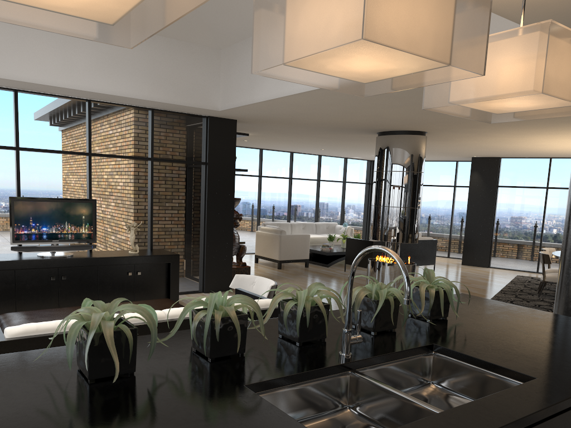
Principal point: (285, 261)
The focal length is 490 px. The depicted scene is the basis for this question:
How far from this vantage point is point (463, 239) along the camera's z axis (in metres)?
13.9

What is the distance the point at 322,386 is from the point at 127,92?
18.3 feet

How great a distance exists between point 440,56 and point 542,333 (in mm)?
1398

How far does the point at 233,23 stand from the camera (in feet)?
19.5

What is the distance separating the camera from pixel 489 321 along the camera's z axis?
2.39 m

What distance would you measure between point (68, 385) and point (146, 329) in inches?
73.2

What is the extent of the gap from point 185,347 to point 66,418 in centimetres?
61

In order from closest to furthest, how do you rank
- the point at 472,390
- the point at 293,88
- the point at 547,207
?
the point at 472,390 < the point at 293,88 < the point at 547,207

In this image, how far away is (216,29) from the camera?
20.5ft

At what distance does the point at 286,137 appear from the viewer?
9951 mm

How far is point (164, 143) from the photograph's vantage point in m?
7.19

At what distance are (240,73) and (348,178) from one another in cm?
860

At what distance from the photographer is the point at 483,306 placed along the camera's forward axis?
2.74 m

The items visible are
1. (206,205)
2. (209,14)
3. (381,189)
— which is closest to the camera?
(209,14)

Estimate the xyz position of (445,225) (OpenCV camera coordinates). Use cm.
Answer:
(458, -102, 1410)

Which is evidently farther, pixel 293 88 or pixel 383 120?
pixel 383 120

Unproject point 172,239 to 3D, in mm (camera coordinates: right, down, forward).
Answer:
(-1715, -331, 7475)

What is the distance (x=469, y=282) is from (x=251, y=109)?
5.91 metres

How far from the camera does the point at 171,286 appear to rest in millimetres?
6723

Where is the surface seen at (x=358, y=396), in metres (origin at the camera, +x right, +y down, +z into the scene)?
(0.25, 0.47, 1.69)

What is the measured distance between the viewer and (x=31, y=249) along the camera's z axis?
5.93 meters

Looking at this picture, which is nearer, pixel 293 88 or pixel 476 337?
pixel 476 337

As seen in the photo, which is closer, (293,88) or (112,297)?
(293,88)
